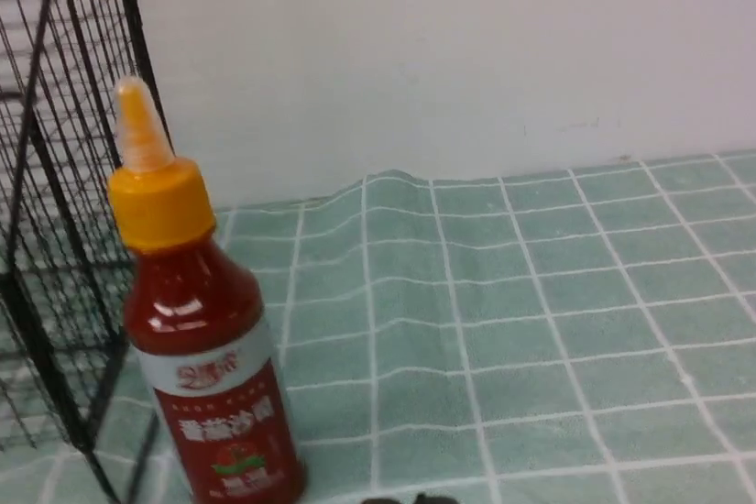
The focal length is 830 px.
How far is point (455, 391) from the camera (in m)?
0.397
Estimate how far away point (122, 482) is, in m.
0.371
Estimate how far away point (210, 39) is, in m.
0.531
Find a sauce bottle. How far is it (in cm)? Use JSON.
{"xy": [198, 331], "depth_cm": 29.0}
